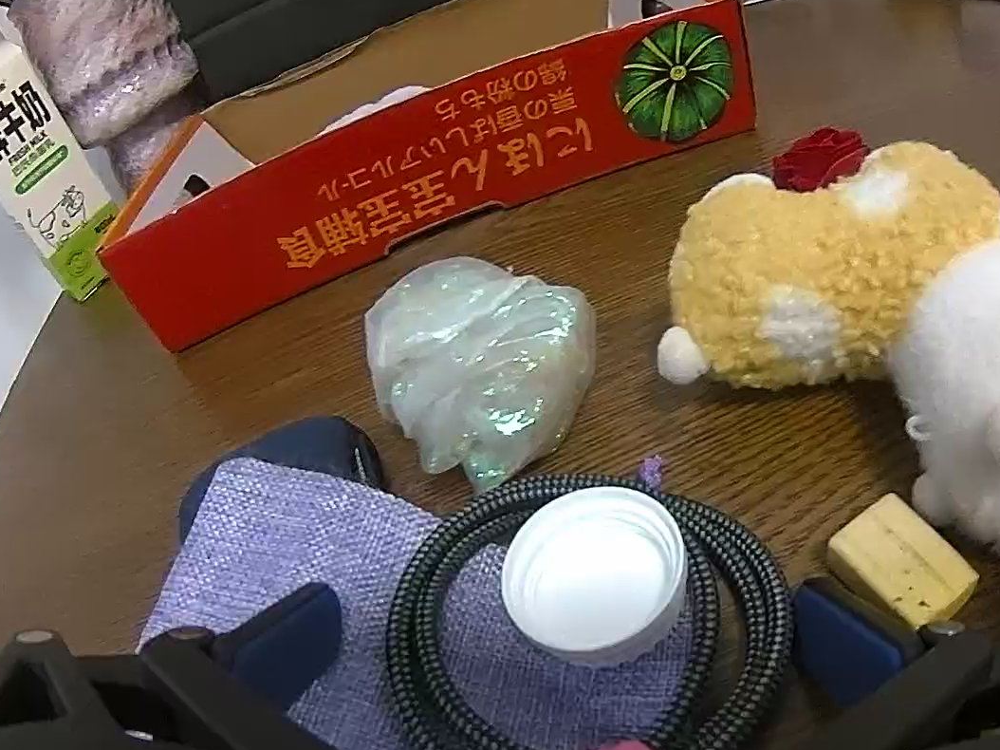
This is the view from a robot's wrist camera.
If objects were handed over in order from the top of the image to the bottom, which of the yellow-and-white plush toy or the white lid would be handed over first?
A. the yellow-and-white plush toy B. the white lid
A.
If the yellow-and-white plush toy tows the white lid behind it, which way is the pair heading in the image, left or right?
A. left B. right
B.
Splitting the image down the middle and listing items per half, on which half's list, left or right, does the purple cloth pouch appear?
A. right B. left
B.
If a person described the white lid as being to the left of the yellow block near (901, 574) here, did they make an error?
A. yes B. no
B.
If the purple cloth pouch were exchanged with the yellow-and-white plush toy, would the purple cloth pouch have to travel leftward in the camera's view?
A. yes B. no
B.
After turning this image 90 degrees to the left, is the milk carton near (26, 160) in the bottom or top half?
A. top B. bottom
B.
